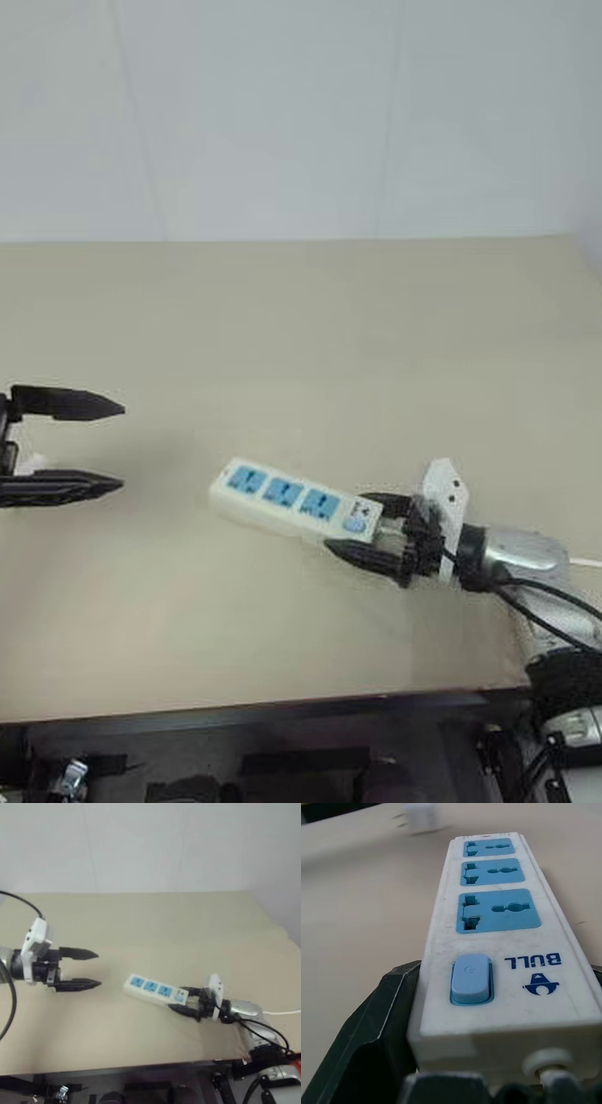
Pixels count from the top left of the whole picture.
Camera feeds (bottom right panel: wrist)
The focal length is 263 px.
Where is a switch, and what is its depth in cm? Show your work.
Position in the image: (470, 978)
Edge pixels: (450, 979), (493, 979)
Span in pixels = 493 - 450 = 43 px
Real span: about 1.2 cm
Depth = focal length * real span / span in pixels = 263 * 1.2 / 43 = 7.3 cm
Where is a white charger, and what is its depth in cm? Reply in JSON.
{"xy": [420, 817], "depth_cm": 33.6}
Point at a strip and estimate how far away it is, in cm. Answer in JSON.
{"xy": [499, 945], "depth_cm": 8.8}
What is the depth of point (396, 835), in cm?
36.2
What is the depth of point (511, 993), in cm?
7.3
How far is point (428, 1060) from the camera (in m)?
0.066
